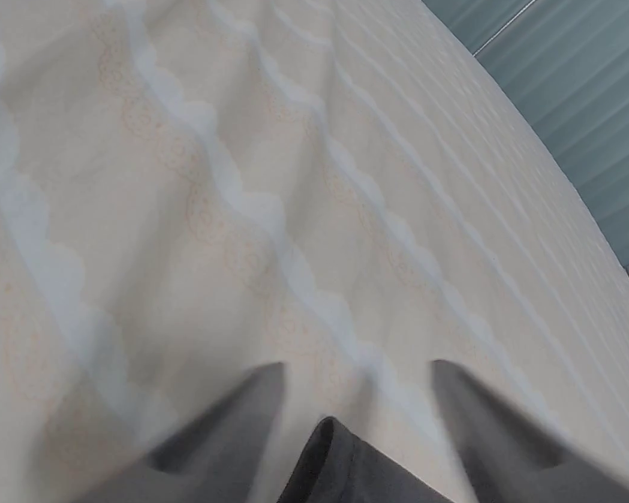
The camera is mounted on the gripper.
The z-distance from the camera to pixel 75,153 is 9.7 cm.
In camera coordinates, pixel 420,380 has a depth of 14.0 cm.
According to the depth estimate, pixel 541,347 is 21.9 cm from the camera.
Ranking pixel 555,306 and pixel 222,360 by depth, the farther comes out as pixel 555,306.
